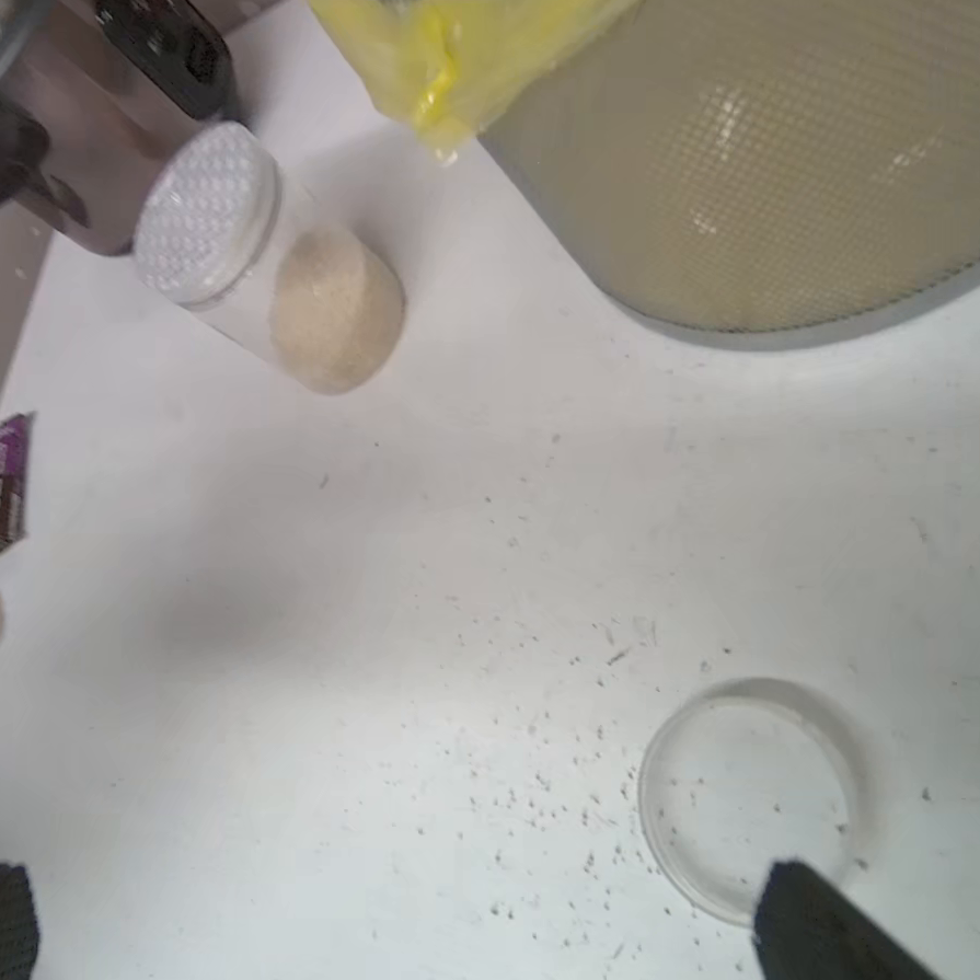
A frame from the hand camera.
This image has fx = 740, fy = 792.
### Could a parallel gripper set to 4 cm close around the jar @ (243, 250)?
no

